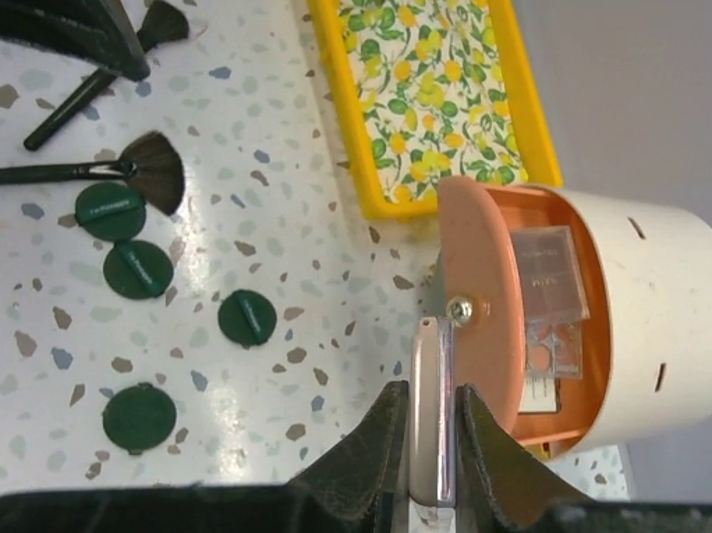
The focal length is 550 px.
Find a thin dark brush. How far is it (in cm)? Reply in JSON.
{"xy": [158, 178], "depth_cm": 47.4}
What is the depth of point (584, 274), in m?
0.395
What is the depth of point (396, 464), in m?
0.092
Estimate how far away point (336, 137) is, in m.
0.577
